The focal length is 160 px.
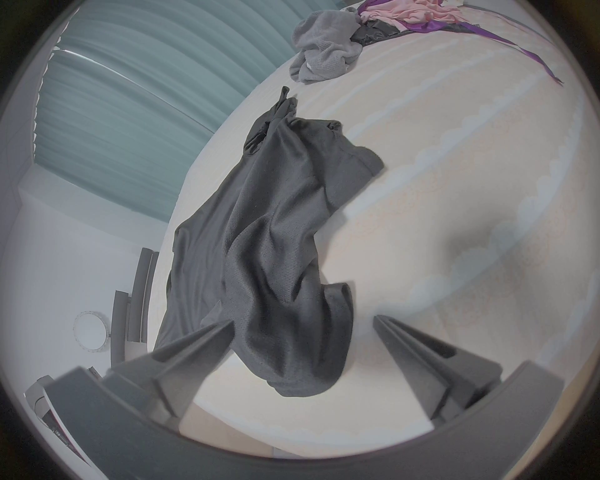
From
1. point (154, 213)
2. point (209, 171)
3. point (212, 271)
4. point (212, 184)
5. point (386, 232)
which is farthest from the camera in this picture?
point (154, 213)

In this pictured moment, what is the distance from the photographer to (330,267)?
0.116 metres

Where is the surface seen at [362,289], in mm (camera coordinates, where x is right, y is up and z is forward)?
(40, -31, 97)

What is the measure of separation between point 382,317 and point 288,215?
0.096 m

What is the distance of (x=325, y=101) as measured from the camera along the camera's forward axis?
0.195m

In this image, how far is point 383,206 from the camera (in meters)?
0.105

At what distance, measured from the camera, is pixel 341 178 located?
0.423ft

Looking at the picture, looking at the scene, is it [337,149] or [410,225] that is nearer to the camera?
[410,225]

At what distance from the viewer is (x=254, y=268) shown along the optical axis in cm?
12.5

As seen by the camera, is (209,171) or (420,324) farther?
(209,171)

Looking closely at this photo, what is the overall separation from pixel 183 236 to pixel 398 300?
1.558ft

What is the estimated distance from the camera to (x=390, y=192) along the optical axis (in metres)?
0.104

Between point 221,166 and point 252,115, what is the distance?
0.208 meters

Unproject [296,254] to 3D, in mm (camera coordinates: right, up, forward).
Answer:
(-3, -10, 115)

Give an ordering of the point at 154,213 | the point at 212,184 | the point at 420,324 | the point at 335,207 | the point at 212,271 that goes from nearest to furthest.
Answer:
the point at 420,324 < the point at 335,207 < the point at 212,271 < the point at 212,184 < the point at 154,213

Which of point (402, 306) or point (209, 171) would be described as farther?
point (209, 171)

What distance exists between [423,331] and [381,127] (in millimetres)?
167

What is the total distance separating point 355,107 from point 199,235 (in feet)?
1.125

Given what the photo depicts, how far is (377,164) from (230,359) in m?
0.242

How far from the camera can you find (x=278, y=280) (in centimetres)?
11.8

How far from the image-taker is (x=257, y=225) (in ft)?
0.446

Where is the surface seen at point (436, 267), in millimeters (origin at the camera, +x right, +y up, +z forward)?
(77, -15, 74)

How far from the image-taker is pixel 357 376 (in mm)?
79
